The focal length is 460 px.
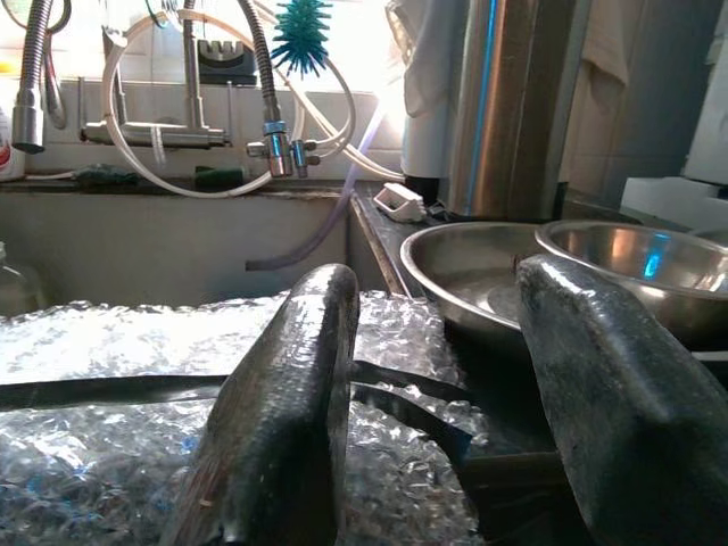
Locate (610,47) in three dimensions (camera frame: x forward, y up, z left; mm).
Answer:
(499, 238, -276)

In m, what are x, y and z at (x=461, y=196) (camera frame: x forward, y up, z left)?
(0.447, 0.065, -0.098)

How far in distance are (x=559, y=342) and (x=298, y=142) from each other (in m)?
0.407

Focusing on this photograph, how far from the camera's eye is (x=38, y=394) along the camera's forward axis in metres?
0.150

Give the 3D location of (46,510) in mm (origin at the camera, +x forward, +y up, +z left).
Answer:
(134, -75, 95)

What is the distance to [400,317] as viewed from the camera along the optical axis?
20.9 cm

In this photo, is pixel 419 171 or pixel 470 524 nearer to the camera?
pixel 470 524

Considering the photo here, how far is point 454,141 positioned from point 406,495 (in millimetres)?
371

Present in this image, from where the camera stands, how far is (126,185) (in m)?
0.587

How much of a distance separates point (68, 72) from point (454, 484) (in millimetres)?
703

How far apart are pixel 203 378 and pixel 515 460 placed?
11.6 centimetres

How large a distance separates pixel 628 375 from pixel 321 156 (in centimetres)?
43.3

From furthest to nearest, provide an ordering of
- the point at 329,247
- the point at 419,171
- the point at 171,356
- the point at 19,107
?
the point at 329,247, the point at 419,171, the point at 19,107, the point at 171,356

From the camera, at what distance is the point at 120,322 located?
196 millimetres

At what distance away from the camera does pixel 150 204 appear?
0.585 metres

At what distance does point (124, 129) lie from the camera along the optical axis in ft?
1.862

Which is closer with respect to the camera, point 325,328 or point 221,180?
point 325,328

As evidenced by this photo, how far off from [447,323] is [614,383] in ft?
0.501

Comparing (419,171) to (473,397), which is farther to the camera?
(419,171)

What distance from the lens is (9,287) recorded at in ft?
1.787

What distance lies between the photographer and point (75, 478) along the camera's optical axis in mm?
139

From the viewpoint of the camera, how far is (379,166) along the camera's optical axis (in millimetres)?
595

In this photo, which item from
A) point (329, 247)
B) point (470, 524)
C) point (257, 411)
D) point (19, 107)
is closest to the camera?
point (257, 411)
